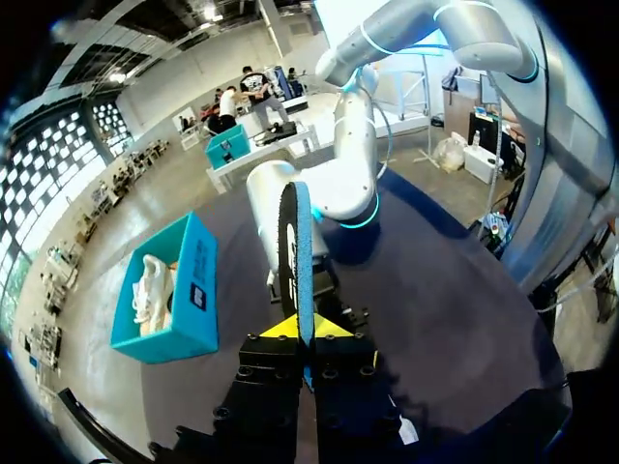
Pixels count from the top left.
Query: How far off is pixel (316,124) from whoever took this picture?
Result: 302.6 cm
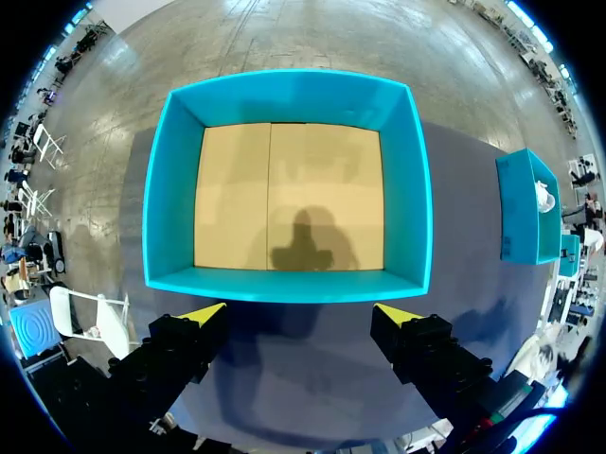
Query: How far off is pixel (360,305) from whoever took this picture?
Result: 34.6 cm
